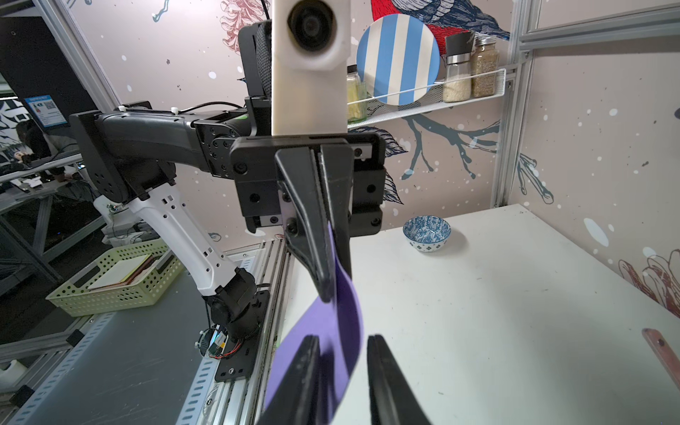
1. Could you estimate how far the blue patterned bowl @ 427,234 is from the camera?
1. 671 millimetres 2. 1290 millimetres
1.
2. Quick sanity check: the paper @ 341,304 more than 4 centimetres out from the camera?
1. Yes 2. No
1.
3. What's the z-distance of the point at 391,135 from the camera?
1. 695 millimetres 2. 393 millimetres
1.
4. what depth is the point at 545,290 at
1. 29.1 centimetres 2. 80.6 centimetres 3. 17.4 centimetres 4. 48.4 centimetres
4.
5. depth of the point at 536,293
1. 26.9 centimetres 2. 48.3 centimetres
2.
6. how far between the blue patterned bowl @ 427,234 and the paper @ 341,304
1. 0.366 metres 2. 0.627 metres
2.
